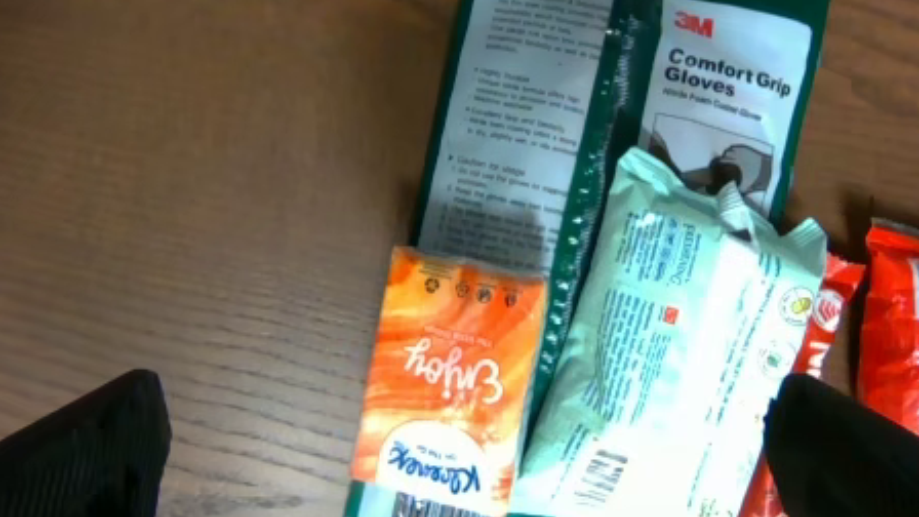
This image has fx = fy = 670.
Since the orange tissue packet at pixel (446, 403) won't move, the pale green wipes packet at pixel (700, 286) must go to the left in the image to meet it.
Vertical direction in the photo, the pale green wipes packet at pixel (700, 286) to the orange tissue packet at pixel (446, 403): down.
